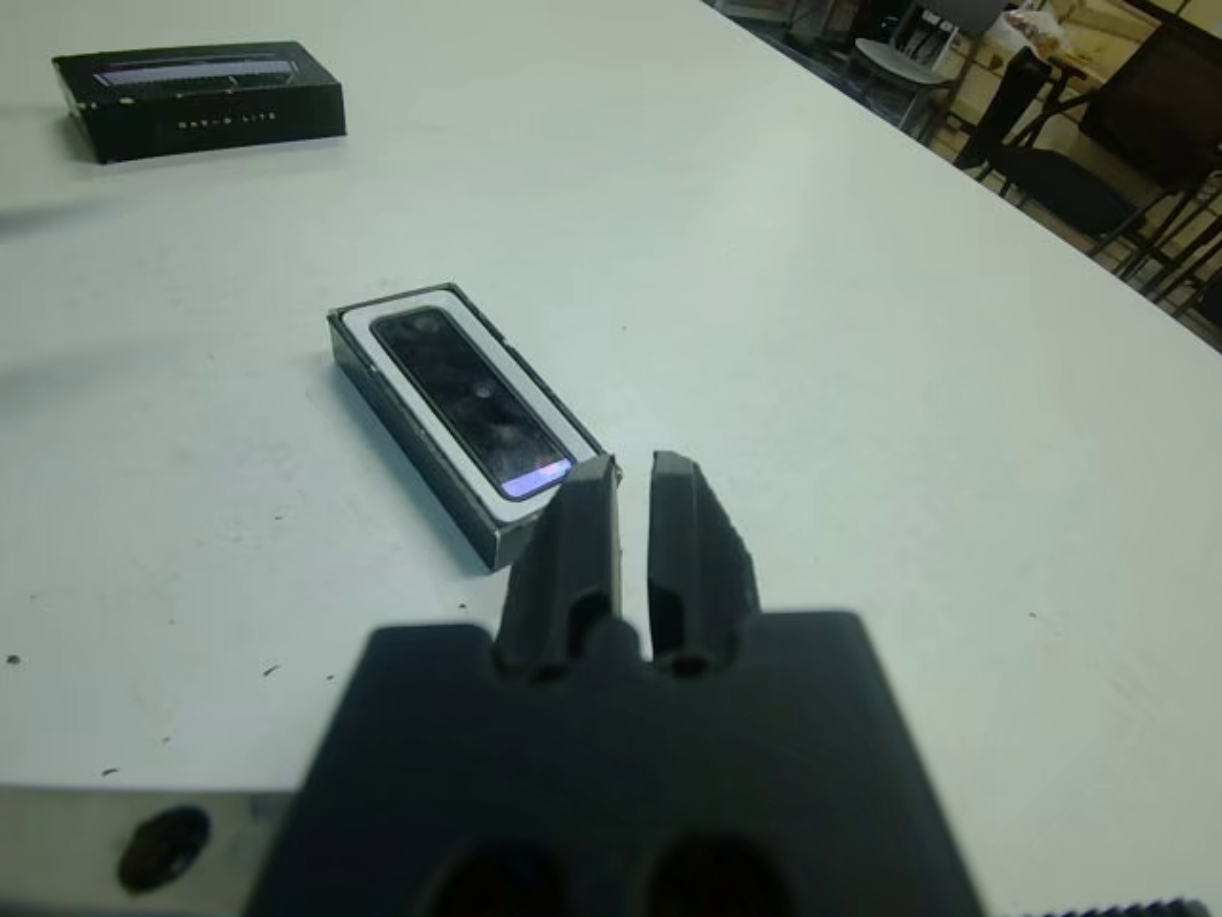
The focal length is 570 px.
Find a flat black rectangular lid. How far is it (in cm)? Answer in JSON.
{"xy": [199, 98], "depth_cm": 24.4}
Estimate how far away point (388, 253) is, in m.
0.251
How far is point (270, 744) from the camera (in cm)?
13.4
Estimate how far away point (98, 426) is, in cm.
16.9
